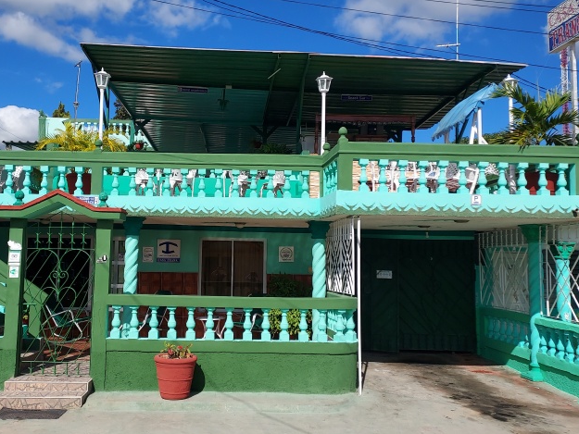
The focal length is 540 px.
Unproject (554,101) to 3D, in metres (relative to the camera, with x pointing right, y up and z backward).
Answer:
(4.35, 1.91, -9.29)

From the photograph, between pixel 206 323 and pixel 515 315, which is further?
pixel 515 315

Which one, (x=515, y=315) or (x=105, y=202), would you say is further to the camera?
(x=515, y=315)

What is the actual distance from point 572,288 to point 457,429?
4245mm

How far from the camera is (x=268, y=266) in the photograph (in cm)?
1164

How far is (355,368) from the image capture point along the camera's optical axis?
8.42 metres

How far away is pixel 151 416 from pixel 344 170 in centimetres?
462

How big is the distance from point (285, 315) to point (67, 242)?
6.06m

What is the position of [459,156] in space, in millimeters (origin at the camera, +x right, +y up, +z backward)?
(2648, 950, -8725)

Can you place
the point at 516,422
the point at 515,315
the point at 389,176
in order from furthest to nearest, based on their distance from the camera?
the point at 515,315, the point at 389,176, the point at 516,422

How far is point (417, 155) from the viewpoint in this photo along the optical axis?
8649 millimetres

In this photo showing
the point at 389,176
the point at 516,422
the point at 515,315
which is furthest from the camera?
the point at 515,315

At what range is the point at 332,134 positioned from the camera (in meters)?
16.6

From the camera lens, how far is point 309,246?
11688mm

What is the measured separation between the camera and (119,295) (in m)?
7.82

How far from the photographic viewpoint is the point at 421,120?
695 inches

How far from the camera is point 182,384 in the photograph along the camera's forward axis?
7.52m

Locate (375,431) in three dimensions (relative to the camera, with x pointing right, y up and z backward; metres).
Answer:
(1.05, -2.64, -6.73)

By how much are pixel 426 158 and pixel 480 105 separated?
96.9 inches

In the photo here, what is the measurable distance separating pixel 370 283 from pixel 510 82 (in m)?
4.93

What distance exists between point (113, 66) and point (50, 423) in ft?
29.3

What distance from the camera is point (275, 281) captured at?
10.8m
